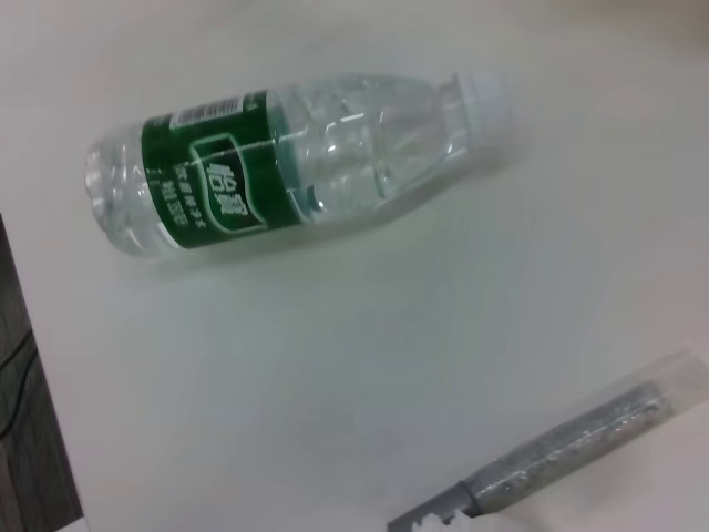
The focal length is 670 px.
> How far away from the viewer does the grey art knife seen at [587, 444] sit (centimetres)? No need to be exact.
24 centimeters
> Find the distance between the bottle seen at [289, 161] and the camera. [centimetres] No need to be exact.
28 centimeters
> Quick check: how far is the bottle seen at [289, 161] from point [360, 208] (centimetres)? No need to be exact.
4 centimeters
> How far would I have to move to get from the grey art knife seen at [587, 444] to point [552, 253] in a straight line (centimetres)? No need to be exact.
8 centimeters
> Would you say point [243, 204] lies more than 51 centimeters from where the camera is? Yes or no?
no
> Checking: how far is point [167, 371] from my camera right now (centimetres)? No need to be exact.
30 centimeters
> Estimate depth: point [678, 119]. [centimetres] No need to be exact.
30 centimeters
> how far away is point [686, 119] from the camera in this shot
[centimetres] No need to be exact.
30 centimeters
